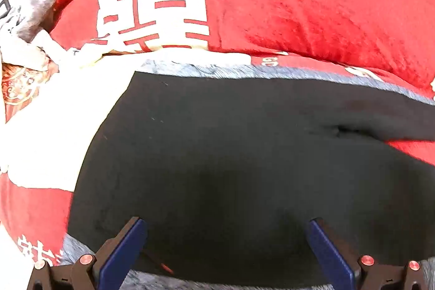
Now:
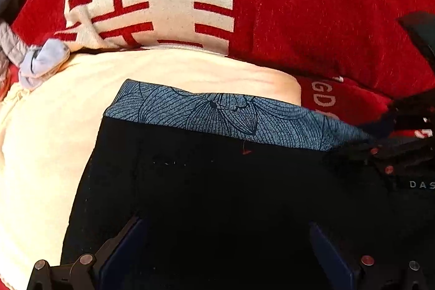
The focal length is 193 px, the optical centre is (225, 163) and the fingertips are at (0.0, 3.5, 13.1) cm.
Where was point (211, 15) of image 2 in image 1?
[194, 26]
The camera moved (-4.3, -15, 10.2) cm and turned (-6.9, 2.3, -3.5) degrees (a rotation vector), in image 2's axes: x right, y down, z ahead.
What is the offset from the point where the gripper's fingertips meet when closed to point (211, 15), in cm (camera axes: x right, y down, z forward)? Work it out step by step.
Same point in image 1: (194, 26)
Lens distortion: too large to triangulate
Depth by eye ≈ 20.3 cm
Right of the camera ≈ -1.9 cm
Down from the camera ≈ -20.0 cm
Offset = (right, down, depth) - fingertips = (-1.9, -20.0, 20.3) - (0.0, 3.5, 13.1) = (-1.9, -23.5, 7.2) cm
Between the fingers? no
